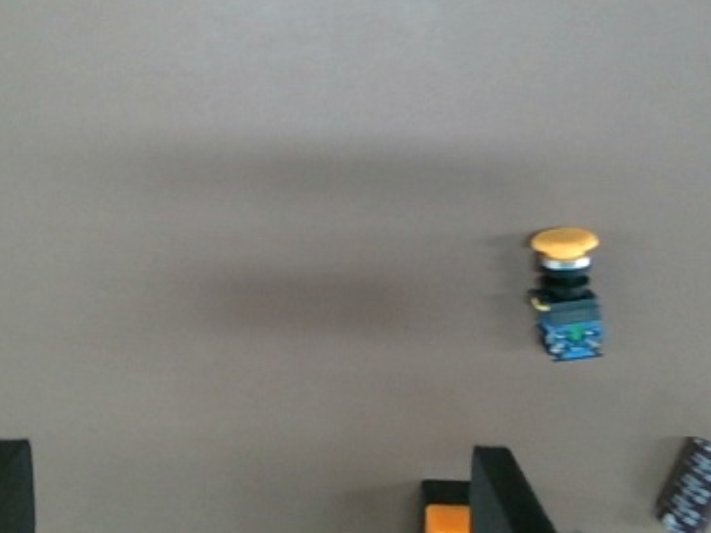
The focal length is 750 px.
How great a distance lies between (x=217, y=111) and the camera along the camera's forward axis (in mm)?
463

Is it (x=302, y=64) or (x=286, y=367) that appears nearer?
(x=302, y=64)

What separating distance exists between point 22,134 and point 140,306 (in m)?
0.136

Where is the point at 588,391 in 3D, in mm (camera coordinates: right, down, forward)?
(155, 82, 521)

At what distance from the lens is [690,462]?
52.0cm

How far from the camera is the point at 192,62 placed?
455 mm

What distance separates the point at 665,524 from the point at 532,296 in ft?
0.590

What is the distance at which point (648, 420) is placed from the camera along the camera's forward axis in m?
0.527

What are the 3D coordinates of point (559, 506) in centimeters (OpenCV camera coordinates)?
(13.9, 16.5, 54.3)

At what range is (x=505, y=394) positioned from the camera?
52.0cm

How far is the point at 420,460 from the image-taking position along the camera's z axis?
0.531 m

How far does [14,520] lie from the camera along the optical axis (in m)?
0.144

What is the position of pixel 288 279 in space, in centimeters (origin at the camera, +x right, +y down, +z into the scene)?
(-4.4, 0.8, 49.4)

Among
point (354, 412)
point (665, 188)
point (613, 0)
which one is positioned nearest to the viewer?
point (613, 0)

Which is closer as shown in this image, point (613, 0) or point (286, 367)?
point (613, 0)

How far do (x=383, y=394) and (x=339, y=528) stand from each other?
10.5cm

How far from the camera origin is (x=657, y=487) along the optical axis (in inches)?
21.26

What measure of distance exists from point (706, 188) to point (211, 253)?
1.049ft

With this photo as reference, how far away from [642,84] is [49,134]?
0.376 metres

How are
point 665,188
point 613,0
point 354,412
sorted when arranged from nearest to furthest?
1. point 613,0
2. point 665,188
3. point 354,412

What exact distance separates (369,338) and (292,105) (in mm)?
163

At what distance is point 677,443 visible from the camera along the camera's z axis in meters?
0.532
